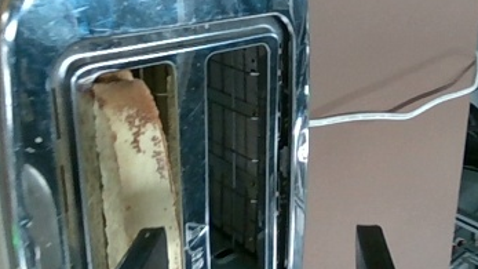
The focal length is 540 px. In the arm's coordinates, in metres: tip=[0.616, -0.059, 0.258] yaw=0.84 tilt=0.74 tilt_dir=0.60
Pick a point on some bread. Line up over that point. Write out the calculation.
Bread: at (132, 195)
Going straight down, the gripper lands at: (155, 173)
Offset right in the image: about -0.009 m
Offset up in the image: about -0.007 m
Image right, in the arm's axes = (cos(yaw), sin(yaw)) = (cos(0.84), sin(0.84)) = (0.667, 0.745)
Image up, in the arm's axes = (-sin(yaw), cos(yaw)) = (-0.745, 0.667)
Move = offset right * image right + offset up * image up = -0.009 * (0.667, 0.745) + (-0.007) * (-0.745, 0.667) = (-0.001, -0.011) m
New position = tip + move = (0.616, -0.059) + (-0.001, -0.011) = (0.615, -0.070) m
Length of the move = sqrt((-0.001)^2 + (-0.011)^2) = 0.011 m
Lined up before moving (within 0.02 m)? 0.011 < 0.02, so yes
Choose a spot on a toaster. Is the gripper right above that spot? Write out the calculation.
Toaster: at (40, 8)
Going straight down, the gripper lands at: (155, 173)
Offset right in the image: about -0.030 m
Offset up in the image: about 0.069 m
Image right, in the arm's axes = (cos(yaw), sin(yaw)) = (cos(0.84), sin(0.84)) = (0.667, 0.745)
Image up, in the arm's axes = (-sin(yaw), cos(yaw)) = (-0.745, 0.667)
Move = offset right * image right + offset up * image up = -0.030 * (0.667, 0.745) + 0.069 * (-0.745, 0.667) = (-0.071, 0.024) m
New position = tip + move = (0.616, -0.059) + (-0.071, 0.024) = (0.545, -0.035) m
Length of the move = sqrt((-0.071)^2 + 0.024^2) = 0.075 m
Lined up (within 0.02 m)? 0.075 >= 0.02, so no
